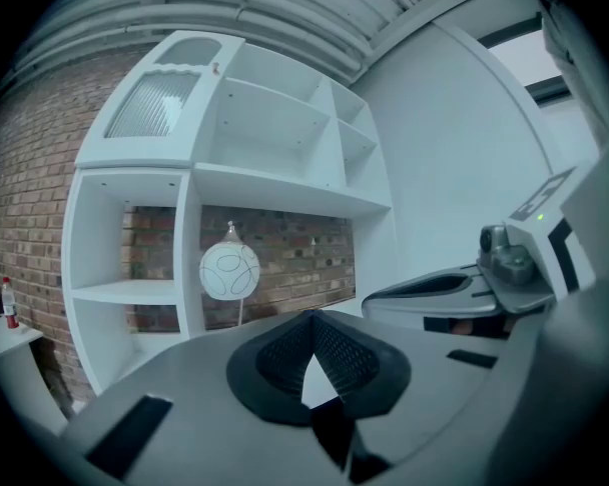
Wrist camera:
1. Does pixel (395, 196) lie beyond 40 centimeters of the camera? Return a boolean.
True
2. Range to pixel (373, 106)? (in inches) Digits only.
35.5
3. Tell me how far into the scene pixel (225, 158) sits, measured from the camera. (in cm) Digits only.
49.2
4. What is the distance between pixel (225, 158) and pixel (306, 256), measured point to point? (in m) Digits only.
0.537
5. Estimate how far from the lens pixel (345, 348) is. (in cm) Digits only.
6.7
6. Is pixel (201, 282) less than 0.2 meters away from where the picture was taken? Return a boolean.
False
